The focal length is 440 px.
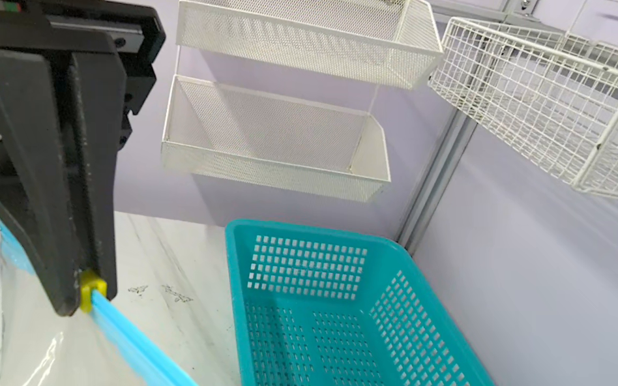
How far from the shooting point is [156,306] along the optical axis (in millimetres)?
561

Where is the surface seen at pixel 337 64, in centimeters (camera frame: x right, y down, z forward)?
(3.0, -15.2, 56.9)

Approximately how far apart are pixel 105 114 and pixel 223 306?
49.5 centimetres

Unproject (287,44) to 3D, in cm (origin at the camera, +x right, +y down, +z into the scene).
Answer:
(-3.1, -16.9, 53.4)

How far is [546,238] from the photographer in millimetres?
638

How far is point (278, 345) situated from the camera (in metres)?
0.58

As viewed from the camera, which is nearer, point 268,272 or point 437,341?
point 437,341

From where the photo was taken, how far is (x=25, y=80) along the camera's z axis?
0.403 ft

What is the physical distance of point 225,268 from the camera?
674mm

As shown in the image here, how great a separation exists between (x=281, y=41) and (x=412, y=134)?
35.6cm

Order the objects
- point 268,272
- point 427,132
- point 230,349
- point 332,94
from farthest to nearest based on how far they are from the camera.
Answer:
1. point 427,132
2. point 332,94
3. point 268,272
4. point 230,349

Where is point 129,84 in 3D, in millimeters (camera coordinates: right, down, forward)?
(-78, -44, 179)

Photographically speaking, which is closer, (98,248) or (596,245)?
(98,248)

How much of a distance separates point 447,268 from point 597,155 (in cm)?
45.1

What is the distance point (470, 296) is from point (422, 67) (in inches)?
13.75

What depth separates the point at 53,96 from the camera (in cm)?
12.9

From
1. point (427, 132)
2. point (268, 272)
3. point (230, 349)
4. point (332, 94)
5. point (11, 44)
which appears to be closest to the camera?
point (11, 44)

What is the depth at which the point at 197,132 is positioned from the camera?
0.68 meters

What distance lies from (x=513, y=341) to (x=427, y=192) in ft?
0.91

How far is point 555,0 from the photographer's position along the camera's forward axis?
684 millimetres

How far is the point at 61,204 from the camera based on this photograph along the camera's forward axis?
0.421 feet

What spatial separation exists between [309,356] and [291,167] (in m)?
0.23

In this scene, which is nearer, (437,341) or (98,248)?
(98,248)
